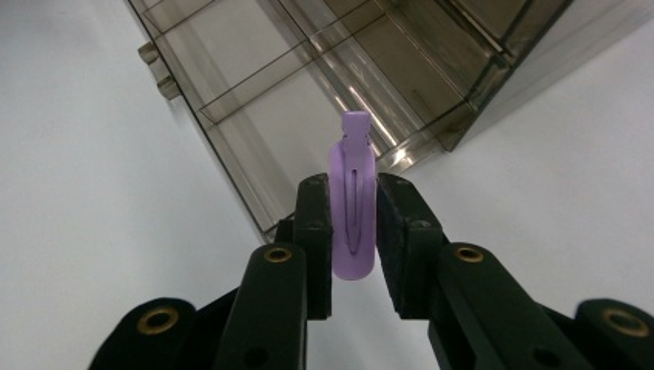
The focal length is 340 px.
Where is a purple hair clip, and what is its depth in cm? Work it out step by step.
Pixel: (352, 208)
Endpoints: (352, 111), (352, 279)
Apparent size = 279 - 111 = 168 px
Actual size: about 4.8 cm
Distance = focal length * actual size / apparent size = 340 * 4.8 / 168 = 9.7 cm
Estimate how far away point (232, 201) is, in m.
0.170
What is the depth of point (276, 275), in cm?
6.5
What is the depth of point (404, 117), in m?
0.169
